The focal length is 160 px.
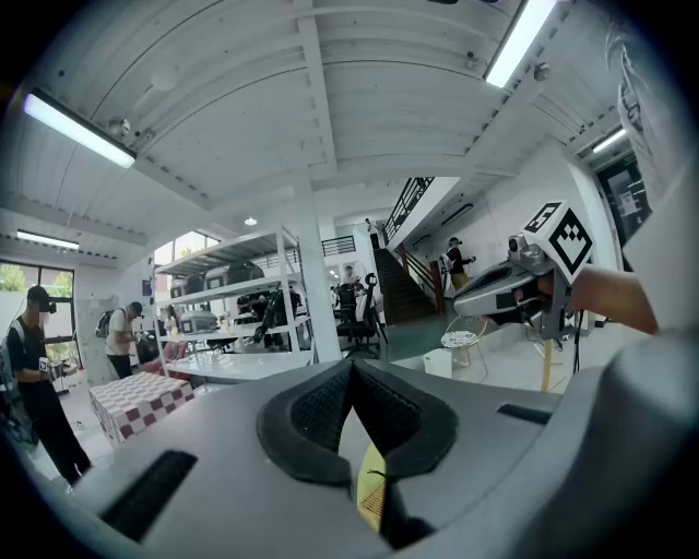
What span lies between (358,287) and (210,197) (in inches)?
135.26

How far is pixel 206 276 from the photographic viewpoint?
145.8cm

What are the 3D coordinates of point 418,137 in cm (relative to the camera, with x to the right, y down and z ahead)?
(84.9, -176.3, 159.7)

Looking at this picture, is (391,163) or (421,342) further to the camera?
(421,342)

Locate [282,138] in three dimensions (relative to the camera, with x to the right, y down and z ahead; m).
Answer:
(-0.726, -1.488, 1.362)

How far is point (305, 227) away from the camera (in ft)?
5.930

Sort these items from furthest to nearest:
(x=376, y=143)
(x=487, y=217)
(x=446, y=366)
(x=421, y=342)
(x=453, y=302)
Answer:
(x=487, y=217), (x=421, y=342), (x=376, y=143), (x=446, y=366), (x=453, y=302)

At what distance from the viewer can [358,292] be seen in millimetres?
3934

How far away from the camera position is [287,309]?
128.1cm

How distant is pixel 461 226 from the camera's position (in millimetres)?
3889

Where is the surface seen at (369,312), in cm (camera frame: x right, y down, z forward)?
(25.5, 47.2, 218.2)

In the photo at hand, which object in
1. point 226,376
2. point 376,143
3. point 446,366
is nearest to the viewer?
point 226,376

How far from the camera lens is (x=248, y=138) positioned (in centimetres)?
122.1

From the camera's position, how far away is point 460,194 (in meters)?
3.122

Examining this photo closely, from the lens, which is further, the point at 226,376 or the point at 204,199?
the point at 204,199

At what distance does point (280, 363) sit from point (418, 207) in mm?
4209

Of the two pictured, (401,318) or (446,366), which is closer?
(446,366)

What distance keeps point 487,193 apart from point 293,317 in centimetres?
439.8

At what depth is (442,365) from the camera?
1.436 meters

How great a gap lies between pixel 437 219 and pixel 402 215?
1306 millimetres

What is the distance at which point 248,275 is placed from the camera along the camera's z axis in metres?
1.468

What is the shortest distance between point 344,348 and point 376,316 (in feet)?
2.235

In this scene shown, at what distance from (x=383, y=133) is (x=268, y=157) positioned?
1.387m
